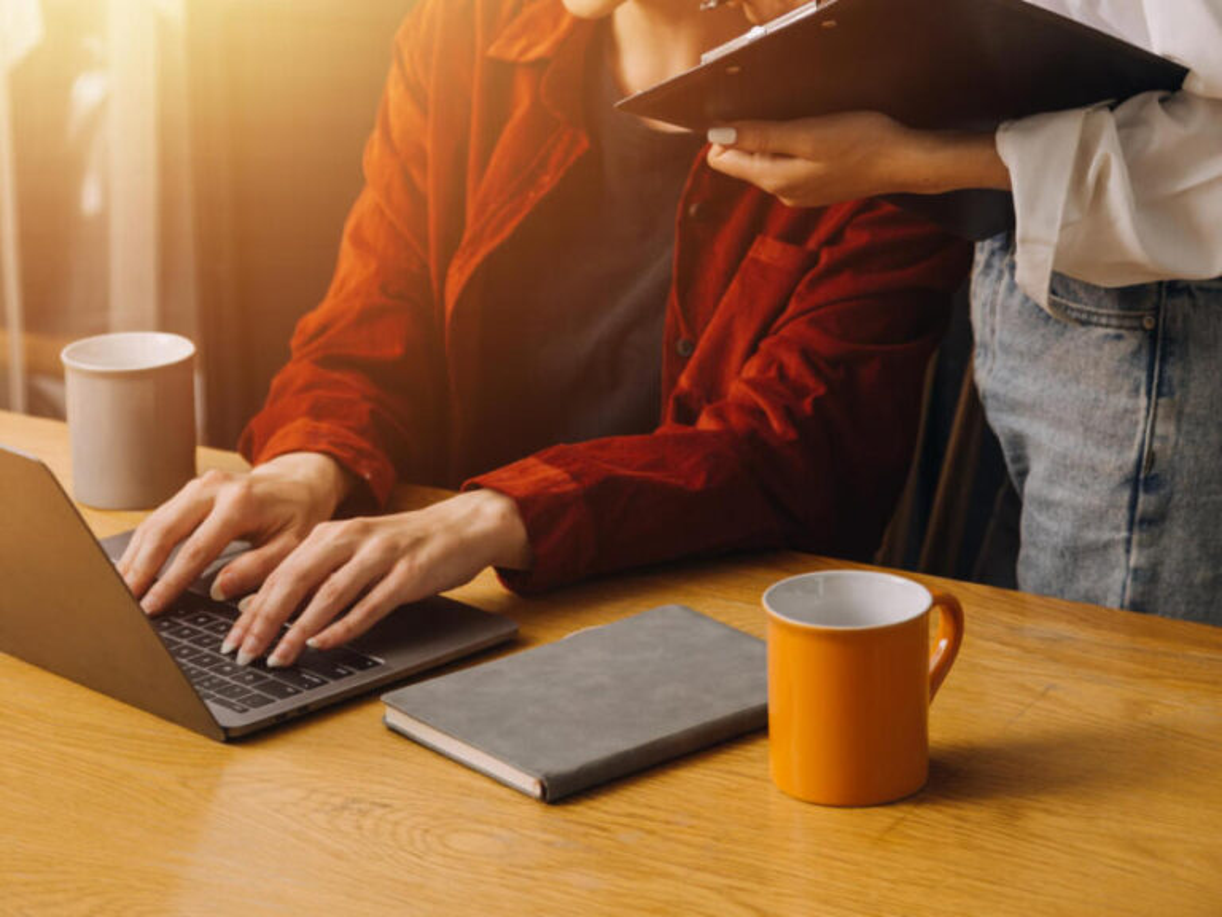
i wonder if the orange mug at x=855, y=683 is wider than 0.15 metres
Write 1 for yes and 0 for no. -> 0
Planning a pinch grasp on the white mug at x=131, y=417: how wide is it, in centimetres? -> 8.2 centimetres
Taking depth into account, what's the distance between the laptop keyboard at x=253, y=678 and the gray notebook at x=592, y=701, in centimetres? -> 18.2 centimetres
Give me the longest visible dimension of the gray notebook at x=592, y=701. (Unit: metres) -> 0.183 metres
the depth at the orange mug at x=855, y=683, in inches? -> 38.3 inches
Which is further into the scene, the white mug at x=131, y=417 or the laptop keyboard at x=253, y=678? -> the white mug
